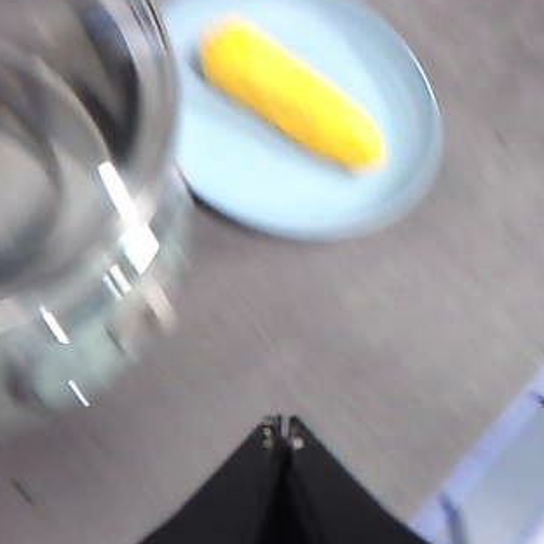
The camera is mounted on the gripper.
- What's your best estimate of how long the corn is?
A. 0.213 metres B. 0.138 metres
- B.
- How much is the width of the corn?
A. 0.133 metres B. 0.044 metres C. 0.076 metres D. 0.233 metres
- B.
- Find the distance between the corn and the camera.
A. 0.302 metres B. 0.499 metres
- B.
